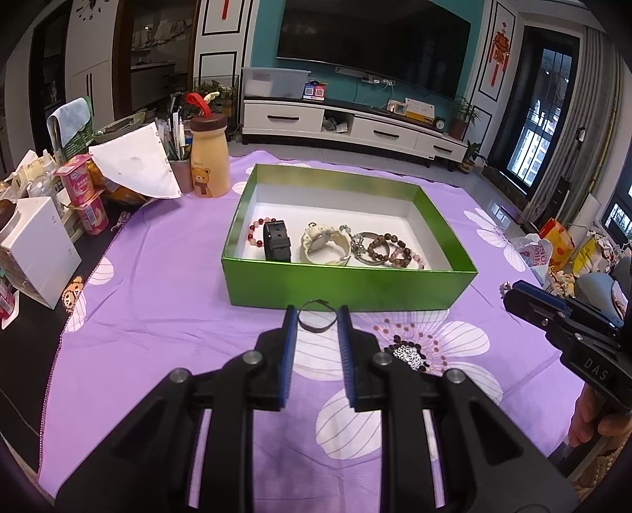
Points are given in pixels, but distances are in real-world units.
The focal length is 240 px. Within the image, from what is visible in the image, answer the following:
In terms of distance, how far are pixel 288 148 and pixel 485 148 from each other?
2.294m

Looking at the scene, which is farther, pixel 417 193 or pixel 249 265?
pixel 417 193

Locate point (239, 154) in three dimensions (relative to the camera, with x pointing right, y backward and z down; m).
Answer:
(-0.553, -1.611, -0.702)

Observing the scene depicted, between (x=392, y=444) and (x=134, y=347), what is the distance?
25.5cm

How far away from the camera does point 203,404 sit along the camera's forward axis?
0.064m

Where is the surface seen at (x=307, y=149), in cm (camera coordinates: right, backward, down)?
(-6.4, -183.4, -81.2)

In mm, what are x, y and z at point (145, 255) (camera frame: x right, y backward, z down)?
(-234, -274, 7)

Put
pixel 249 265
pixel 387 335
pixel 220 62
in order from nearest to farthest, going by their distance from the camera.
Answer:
pixel 249 265 < pixel 387 335 < pixel 220 62

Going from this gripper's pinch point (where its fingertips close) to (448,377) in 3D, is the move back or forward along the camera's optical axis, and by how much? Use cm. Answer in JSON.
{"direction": "back", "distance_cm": 6.5}

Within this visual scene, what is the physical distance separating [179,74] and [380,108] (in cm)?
299.4

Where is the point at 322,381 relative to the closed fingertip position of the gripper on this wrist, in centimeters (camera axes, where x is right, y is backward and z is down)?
(0.7, -7.4, 8.8)

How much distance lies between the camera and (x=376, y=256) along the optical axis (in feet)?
1.086

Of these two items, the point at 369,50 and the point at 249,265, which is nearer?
the point at 249,265

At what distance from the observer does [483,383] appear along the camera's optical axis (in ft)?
0.681

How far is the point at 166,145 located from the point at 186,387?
45.8 cm

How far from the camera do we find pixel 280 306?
25.2 centimetres

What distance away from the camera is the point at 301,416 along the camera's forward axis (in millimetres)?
176

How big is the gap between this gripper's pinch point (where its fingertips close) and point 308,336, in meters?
0.120

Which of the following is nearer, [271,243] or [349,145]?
[271,243]

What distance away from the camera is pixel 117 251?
266 mm

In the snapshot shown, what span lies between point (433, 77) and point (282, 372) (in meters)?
2.521

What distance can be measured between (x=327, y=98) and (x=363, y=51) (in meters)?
0.549

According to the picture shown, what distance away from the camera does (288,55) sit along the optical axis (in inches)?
57.76

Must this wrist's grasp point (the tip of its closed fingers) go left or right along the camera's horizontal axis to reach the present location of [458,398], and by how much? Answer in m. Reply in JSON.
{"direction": "right", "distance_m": 0.044}

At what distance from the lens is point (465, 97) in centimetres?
175.9

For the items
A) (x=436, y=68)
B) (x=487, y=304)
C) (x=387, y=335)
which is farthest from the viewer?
(x=436, y=68)

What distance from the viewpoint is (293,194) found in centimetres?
38.8
